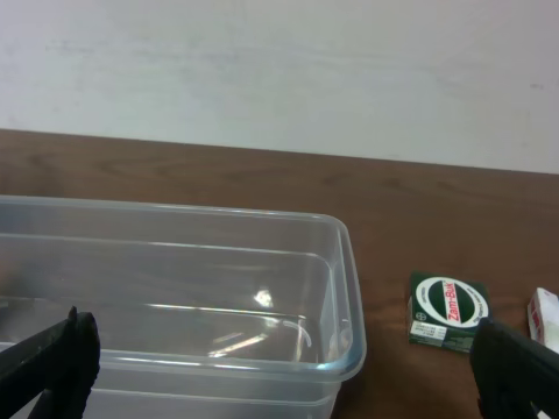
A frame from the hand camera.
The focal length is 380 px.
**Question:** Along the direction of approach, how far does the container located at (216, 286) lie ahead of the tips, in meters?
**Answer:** 0.179 m

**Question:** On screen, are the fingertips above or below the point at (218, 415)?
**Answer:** Above

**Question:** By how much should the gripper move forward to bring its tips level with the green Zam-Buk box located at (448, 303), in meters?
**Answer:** 0.172 m

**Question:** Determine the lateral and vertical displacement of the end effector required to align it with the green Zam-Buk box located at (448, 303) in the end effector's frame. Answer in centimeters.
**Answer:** Right 13.1 cm / down 12.4 cm

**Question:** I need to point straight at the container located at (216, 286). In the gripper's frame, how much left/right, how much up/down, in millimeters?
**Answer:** Left 56 mm / down 114 mm

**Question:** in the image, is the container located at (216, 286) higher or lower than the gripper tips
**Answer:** Higher

